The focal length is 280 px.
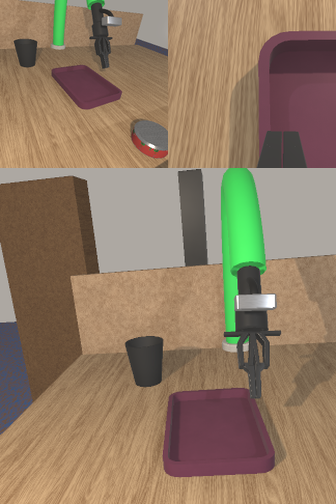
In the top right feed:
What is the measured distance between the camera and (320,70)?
0.742ft

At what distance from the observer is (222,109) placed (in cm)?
22.2

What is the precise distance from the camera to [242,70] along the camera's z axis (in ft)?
0.767

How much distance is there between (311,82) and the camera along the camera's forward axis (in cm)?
22.3

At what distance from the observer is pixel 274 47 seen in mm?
217
